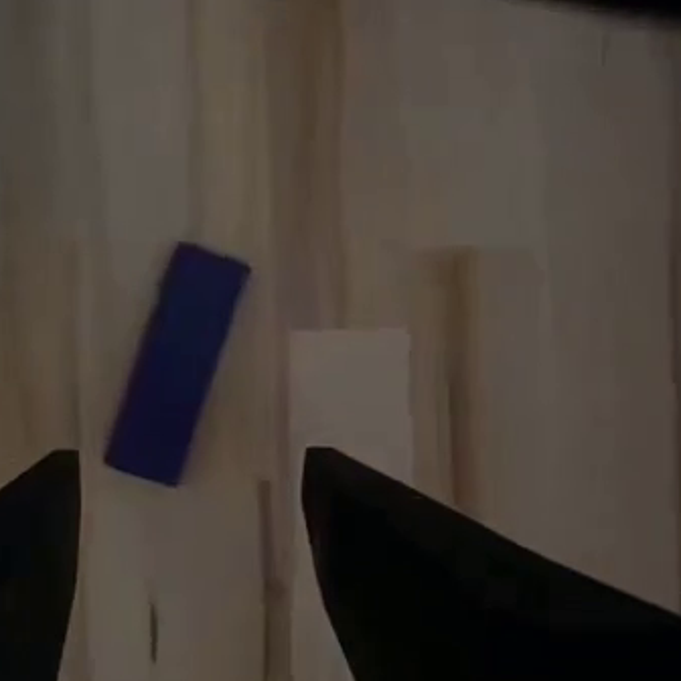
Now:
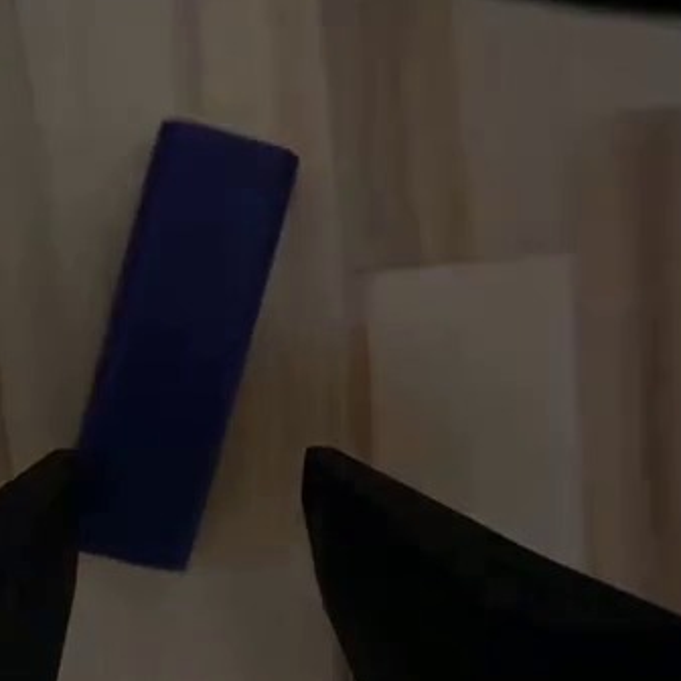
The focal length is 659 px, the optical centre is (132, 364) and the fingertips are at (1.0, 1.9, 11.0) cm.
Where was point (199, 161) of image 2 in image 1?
[197, 267]
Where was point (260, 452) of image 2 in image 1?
[223, 426]
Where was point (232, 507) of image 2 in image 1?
[206, 454]
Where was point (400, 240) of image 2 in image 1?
[309, 313]
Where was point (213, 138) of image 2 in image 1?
[204, 257]
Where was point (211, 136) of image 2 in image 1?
[203, 256]
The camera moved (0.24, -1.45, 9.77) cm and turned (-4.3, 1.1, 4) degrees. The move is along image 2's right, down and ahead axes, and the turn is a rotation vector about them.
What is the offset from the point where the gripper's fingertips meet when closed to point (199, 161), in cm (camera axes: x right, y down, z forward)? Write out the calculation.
Match in image 1: (197, 267)
Lens distortion: small
Corrected for the turn = (197, 267) rotated by (4.3, -1.1, -4) degrees = (176, 212)
Shift in y = 212 − 161 = 51 px
Pixels from centre = 212 − 364 = -152 px
Depth = (focal length × move down − pixels from centre × move ahead) ÷ shift = (659 × (-1.45) − (-152) × 9.77) ÷ 51 = (-955.55 − (-1485.04)) ÷ 51 = 529.49 ÷ 51 = 10.4 cm
Right of the camera = (x − centre x) × depth ÷ focal length = (199 − 132) × 10.4 ÷ 659 = 1.1 cm
Down from the camera = (y − centre y) × depth ÷ focal length = (161 − 364) × 10.4 ÷ 659 = -3.2 cm
Offset = (right, down, depth) − fingertips = (1.1, -3.2, 10.4) − (1.0, 1.9, 11.0) = (0.1, -5.1, -0.6) cm
Between the fingers? no
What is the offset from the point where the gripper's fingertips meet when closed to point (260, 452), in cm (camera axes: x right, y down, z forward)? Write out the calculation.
Match in image 1: (223, 426)
Lens distortion: small
Corrected for the turn = (223, 426) rotated by (4.3, -1.1, -4) degrees = (212, 370)
Shift in y = 370 − 452 = -82 px
Pixels from centre = 370 − 364 = 6 px
Depth = (focal length × move down − pixels from centre × move ahead) ÷ shift = (659 × (-1.45) − 6 × 9.77) ÷ (-82) = (-955.55 − 58.62) ÷ (-82) = -1014.17 ÷ (-82) = 12.4 cm
Right of the camera = (x − centre x) × depth ÷ focal length = (260 − 132) × 12.4 ÷ 659 = 2.4 cm
Down from the camera = (y − centre y) × depth ÷ focal length = (452 − 364) × 12.4 ÷ 659 = 1.7 cm
Offset = (right, down, depth) − fingertips = (2.4, 1.7, 12.4) − (1.0, 1.9, 11.0) = (1.4, -0.2, 1.4) cm
Between the fingers? maybe
